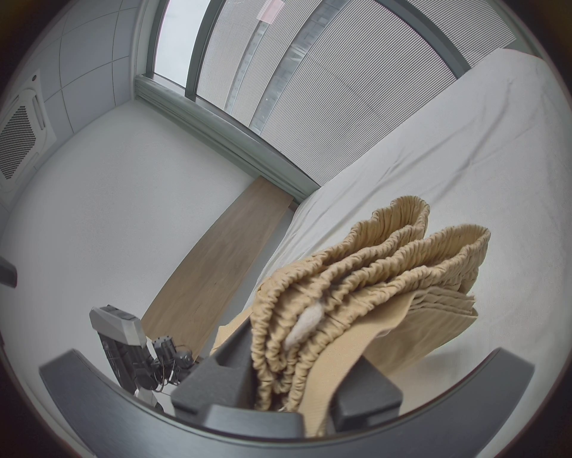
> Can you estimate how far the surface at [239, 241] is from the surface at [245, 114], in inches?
43.0in
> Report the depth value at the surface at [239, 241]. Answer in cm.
106.4cm
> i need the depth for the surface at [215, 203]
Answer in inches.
45.7in
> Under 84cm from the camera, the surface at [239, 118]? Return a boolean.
false
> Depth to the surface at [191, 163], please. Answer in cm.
116.0cm
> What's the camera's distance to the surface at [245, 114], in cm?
113.5cm
